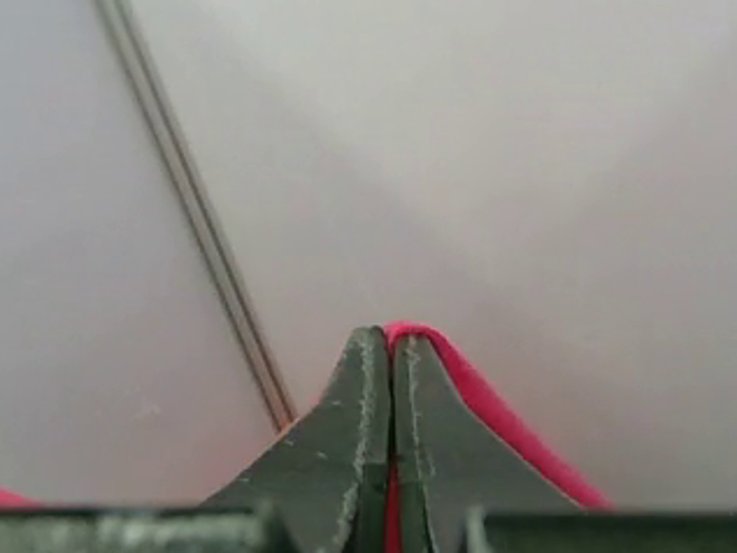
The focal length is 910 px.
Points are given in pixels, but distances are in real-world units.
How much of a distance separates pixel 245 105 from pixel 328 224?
0.17 m

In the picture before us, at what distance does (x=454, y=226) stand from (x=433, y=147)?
0.309 ft

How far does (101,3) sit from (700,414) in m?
0.83

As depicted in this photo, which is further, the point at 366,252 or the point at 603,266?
the point at 366,252

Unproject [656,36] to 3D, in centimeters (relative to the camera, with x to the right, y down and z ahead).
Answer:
(25.2, -21.0, 77.5)

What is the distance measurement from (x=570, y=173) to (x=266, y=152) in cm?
38.0

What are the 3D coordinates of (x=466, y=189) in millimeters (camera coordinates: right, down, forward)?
(104, -93, 964)

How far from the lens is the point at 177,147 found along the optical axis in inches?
45.58

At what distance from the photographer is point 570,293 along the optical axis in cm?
96.6

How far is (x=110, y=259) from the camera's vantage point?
1108mm

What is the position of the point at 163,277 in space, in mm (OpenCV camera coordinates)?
(-260, 0, 1171)

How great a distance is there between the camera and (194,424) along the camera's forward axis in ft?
3.95

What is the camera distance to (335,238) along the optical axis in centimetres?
110.0

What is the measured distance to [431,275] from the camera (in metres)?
1.05

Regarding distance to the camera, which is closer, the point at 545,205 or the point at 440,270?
the point at 545,205

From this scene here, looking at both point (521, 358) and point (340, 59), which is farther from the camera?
point (521, 358)

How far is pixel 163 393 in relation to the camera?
3.829 feet

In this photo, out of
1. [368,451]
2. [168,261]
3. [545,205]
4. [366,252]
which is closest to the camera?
[368,451]

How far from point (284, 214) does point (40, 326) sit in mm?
309

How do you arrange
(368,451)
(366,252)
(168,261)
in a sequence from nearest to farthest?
(368,451), (366,252), (168,261)

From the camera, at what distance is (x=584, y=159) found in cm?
87.2

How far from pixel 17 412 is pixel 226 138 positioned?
0.39 meters

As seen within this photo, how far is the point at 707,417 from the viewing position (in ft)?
3.13
